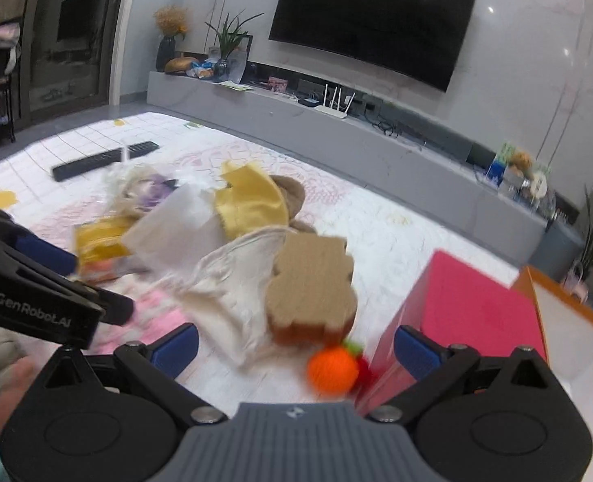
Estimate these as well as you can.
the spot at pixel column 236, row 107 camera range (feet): 6.1
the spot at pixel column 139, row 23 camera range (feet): 5.9
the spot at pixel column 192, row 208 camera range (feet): 1.0
